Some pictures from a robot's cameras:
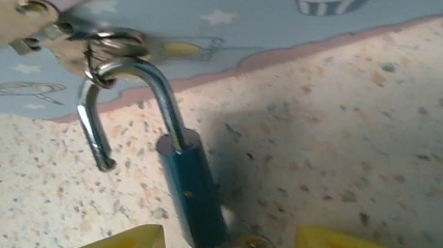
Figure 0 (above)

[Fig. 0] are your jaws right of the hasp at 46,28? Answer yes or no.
Yes.

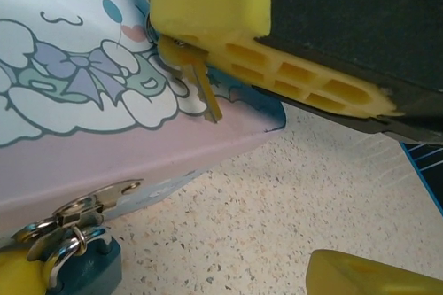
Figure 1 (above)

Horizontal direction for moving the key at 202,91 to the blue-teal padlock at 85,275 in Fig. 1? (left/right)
Left.

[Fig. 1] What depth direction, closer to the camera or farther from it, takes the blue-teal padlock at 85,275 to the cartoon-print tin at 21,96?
Closer.

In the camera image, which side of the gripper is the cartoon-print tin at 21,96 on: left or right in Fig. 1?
Left.

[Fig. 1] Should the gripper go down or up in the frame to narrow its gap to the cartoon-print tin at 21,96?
Up.

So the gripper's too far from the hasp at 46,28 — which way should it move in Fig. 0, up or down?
Up.

